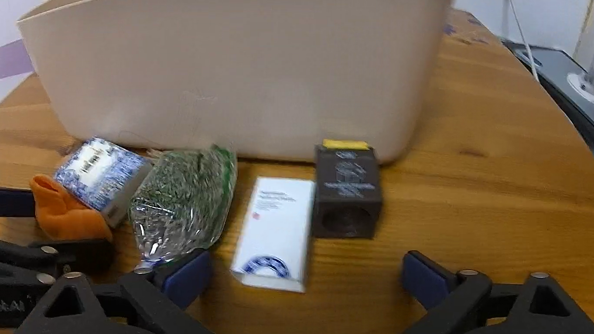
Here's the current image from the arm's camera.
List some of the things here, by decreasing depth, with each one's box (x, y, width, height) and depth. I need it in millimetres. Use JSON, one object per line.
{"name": "blue and white box", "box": [54, 137, 98, 91], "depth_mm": 170}
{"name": "green plastic-wrapped package", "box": [129, 146, 108, 122], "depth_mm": 153}
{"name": "black box", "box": [311, 146, 71, 92], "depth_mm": 150}
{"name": "white box", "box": [231, 177, 84, 115], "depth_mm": 148}

